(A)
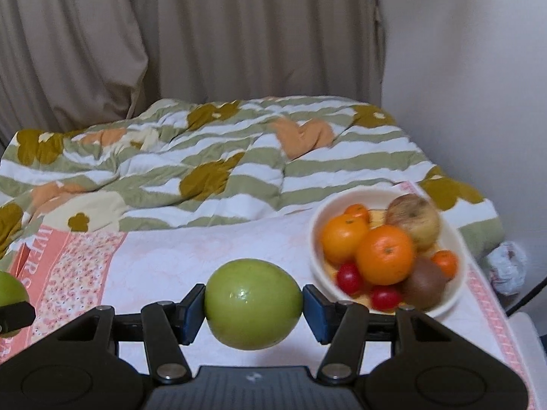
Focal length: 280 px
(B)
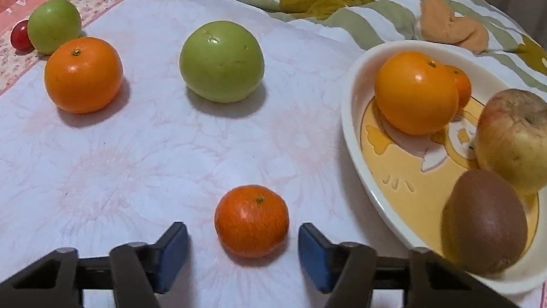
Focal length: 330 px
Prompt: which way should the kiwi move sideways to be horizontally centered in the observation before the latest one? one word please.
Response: left

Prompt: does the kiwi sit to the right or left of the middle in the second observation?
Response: right

